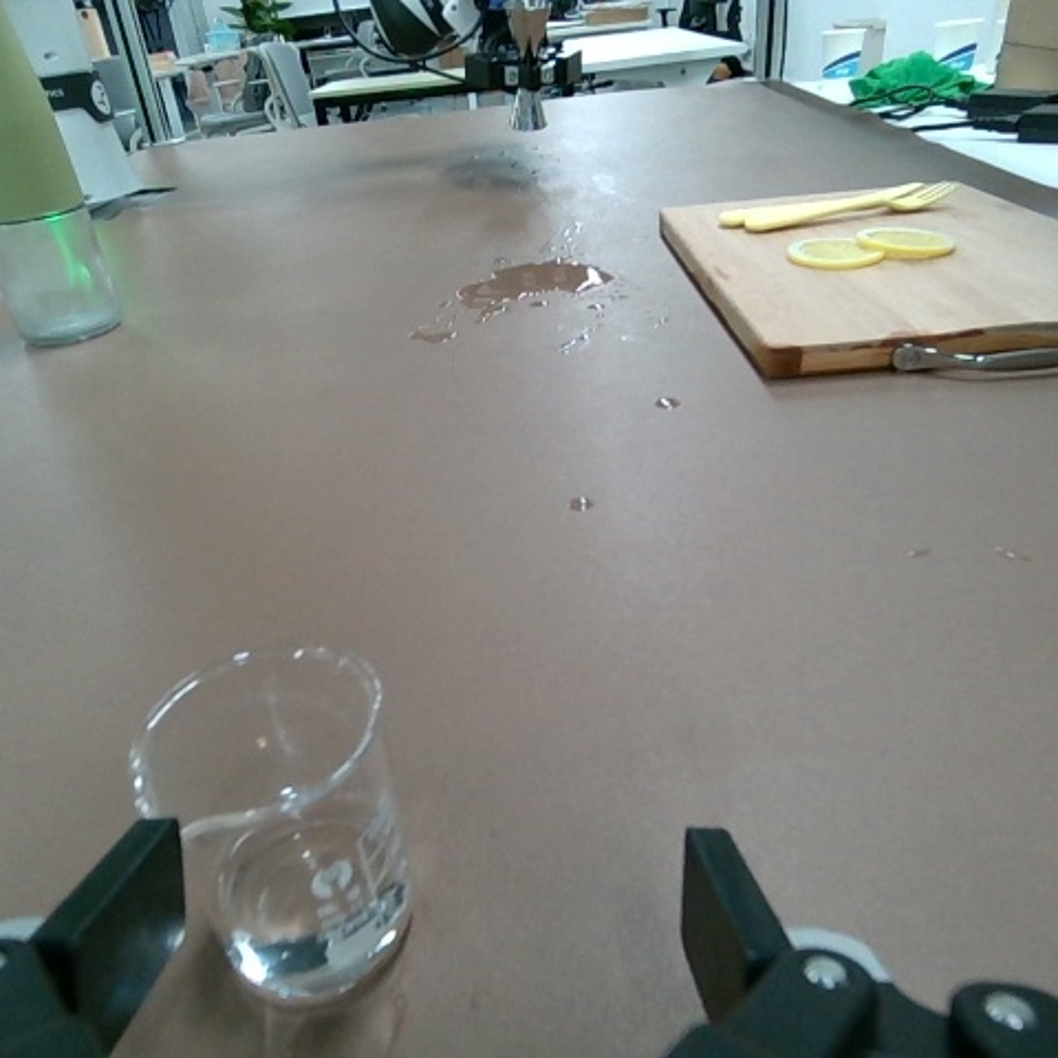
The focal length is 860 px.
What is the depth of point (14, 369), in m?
0.555
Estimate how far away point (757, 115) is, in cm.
122.4
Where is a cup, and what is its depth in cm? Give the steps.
Position in the image: (258, 750)
Edges: (244, 654), (297, 1002)
Apparent span = √((297 − 244)² + (1002 − 654)²) = 352 px
Actual span ≈ 8.1 cm
Depth = focal length × actual span / apparent span = 860 × 8.1 / 352 = 19.8 cm
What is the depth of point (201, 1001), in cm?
17.7
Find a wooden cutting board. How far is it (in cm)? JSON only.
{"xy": [1028, 281], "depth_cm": 46.2}
